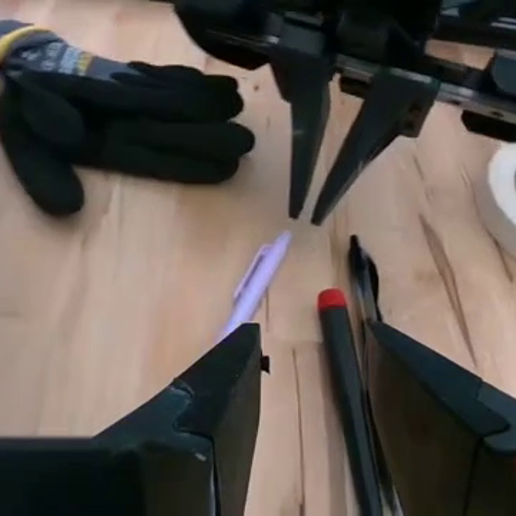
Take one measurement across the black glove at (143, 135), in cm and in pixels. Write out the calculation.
Actual size ≈ 13.3 cm
Opposite edges: (4, 145), (247, 129)
Size in pixels = √((247 - 4)² + (145 - 129)²) = 244 px
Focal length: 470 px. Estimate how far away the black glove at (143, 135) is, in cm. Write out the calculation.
Distance = focal length × actual size / size in pixels = 470 × 13.3 / 244 = 25.6 cm
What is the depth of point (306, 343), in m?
0.223
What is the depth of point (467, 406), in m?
0.066
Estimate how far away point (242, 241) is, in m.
0.255
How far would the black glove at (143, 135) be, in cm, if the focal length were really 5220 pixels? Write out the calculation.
Distance = focal length × actual size / size in pixels = 5220 × 13.3 / 244 = 284.5 cm
